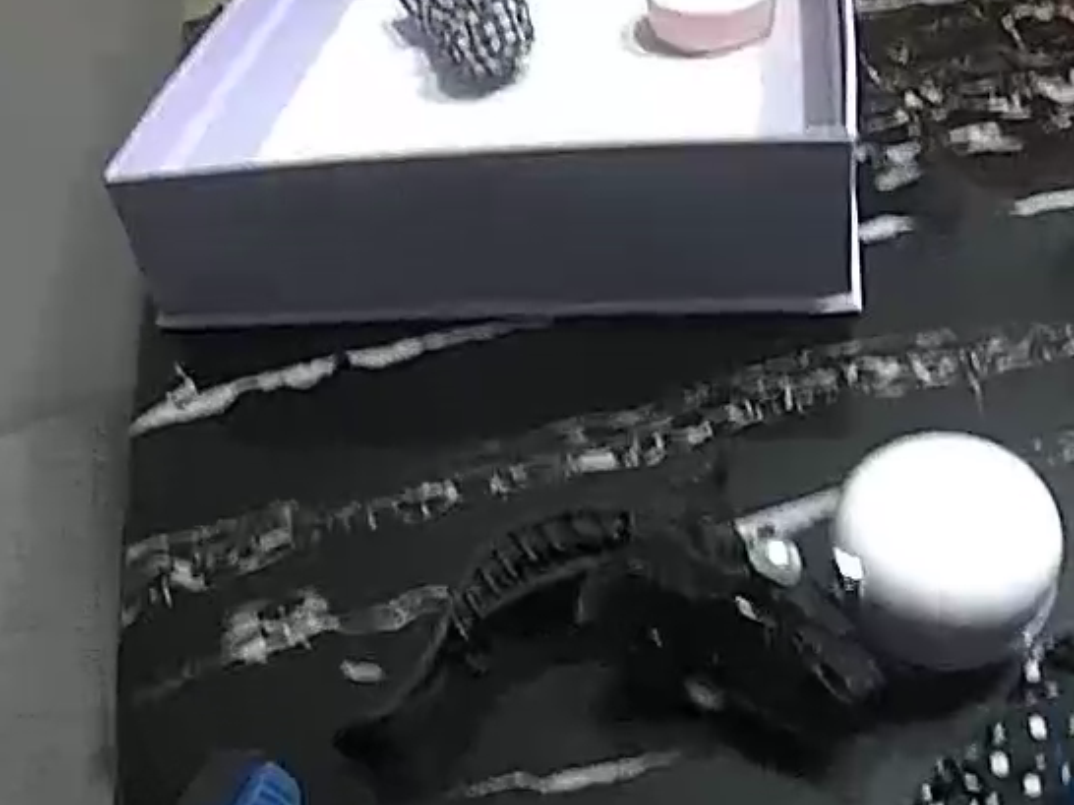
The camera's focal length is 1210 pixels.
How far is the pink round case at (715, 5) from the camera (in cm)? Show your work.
Actual span: about 5.0 cm
Endpoints: (642, 5), (775, 5)
Apparent span = 775 - 642 = 133 px
Depth = focal length * actual span / apparent span = 1210 * 5.0 / 133 = 45.5 cm
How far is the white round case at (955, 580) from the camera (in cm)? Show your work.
Actual span: about 5.3 cm
Endpoints: (932, 431), (969, 672)
Apparent span = sqrt((969 - 932)^2 + (672 - 431)^2) = 244 px
Depth = focal length * actual span / apparent span = 1210 * 5.3 / 244 = 26.3 cm
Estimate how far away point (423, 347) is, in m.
0.35
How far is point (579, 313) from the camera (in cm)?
35.3
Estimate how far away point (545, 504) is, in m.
0.31
